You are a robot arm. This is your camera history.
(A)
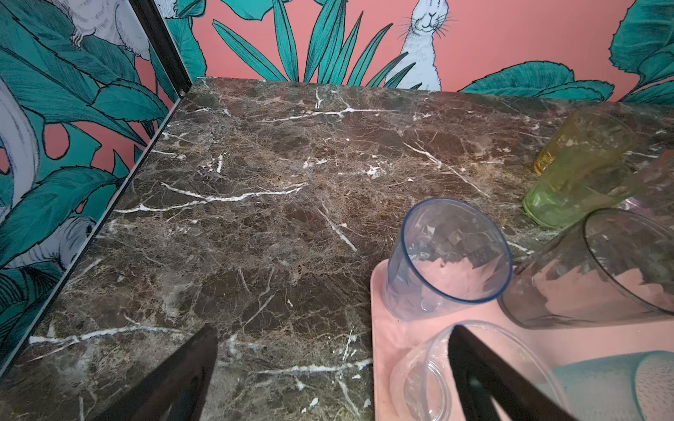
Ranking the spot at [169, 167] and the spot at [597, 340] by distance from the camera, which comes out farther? the spot at [169, 167]
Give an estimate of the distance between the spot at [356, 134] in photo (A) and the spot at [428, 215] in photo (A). approximately 28.7 cm
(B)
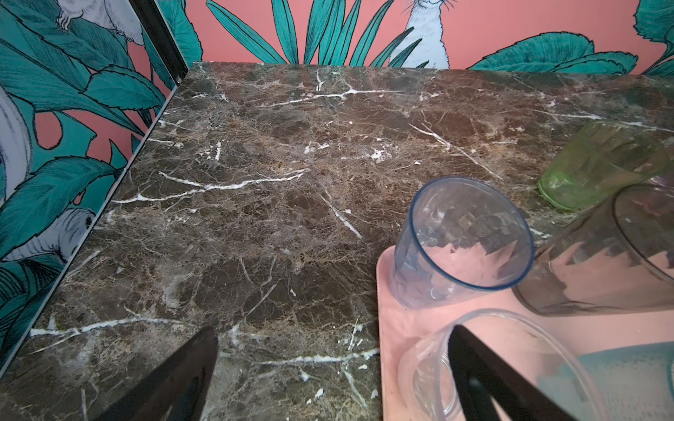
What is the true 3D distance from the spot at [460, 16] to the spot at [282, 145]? approximately 41.1 cm
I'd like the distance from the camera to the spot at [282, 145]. approximately 40.3 cm
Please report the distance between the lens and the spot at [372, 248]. approximately 31.0 cm
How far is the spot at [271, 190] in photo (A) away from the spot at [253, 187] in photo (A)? approximately 3.0 cm
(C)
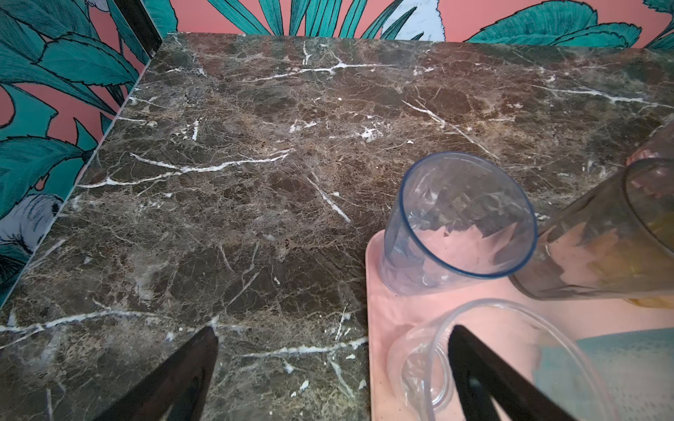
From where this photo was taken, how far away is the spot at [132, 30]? approximately 46.9 cm
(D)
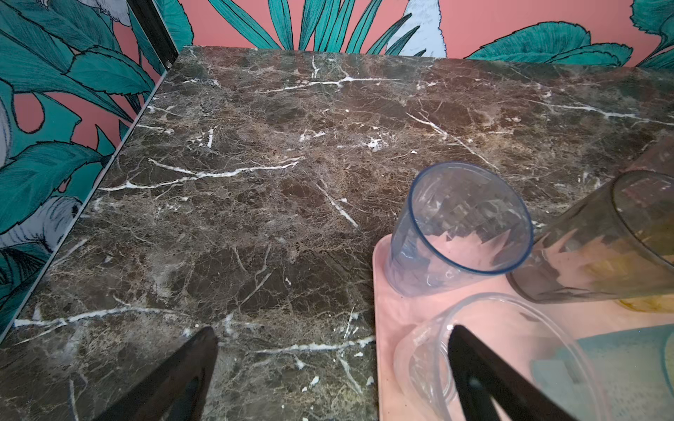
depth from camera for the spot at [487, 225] approximately 18.9 cm
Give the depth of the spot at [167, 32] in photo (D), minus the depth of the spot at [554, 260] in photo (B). 27.6 cm
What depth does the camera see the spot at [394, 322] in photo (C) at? approximately 24.4 cm
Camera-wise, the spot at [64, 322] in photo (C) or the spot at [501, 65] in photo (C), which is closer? the spot at [64, 322] in photo (C)
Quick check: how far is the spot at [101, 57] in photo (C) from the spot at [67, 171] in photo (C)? approximately 19.8 cm
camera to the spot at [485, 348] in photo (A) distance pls approximately 7.8 cm
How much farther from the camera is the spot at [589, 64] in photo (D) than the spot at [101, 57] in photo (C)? 9.1 cm
